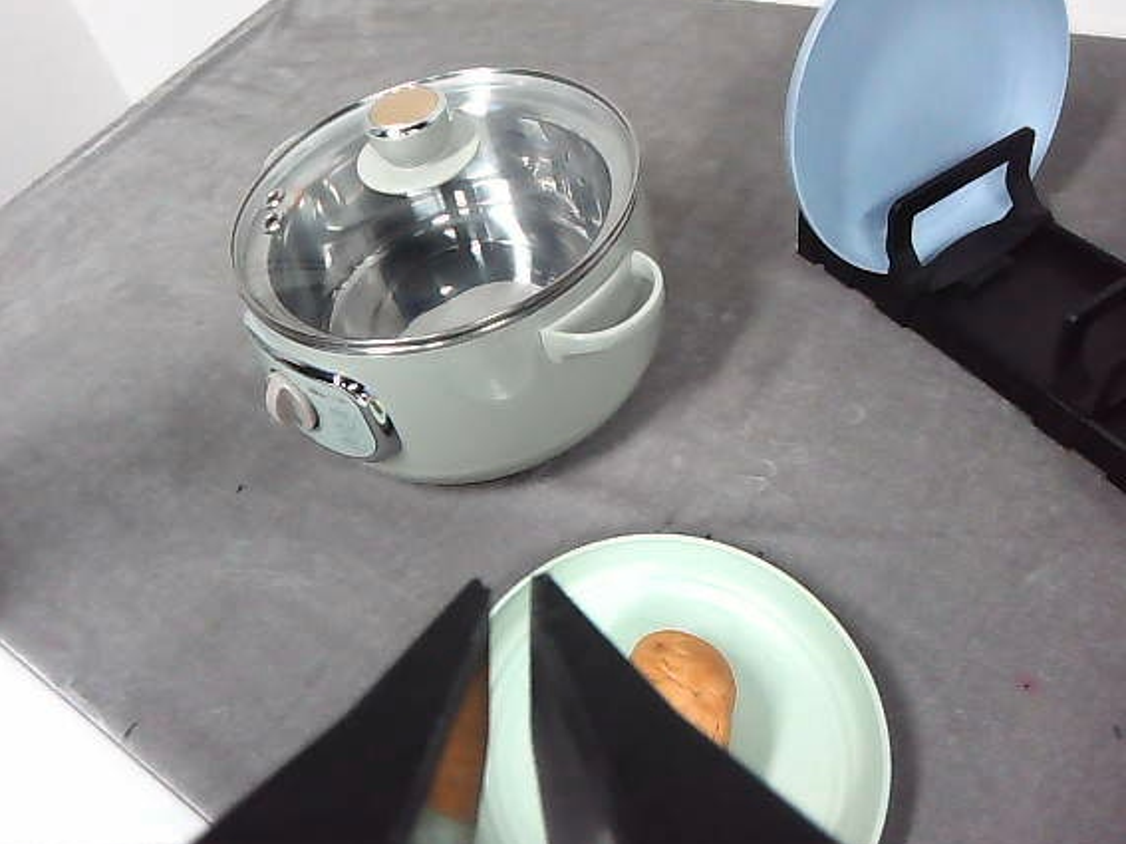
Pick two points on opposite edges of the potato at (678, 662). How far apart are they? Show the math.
Real size ≈ 5.1 cm
Endpoints: (649, 633), (732, 716)
Size in pixels = sqrt((732 - 649)^2 + (716 - 633)^2) = 117 px
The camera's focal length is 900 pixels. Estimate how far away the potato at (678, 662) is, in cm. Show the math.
Distance = focal length * real size / size in pixels = 900 * 5.1 / 117 = 39.2 cm
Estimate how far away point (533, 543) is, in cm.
51.4
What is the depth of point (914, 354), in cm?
54.1
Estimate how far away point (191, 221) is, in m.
0.80
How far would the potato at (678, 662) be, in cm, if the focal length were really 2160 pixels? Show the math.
Distance = focal length * real size / size in pixels = 2160 * 5.1 / 117 = 94.2 cm
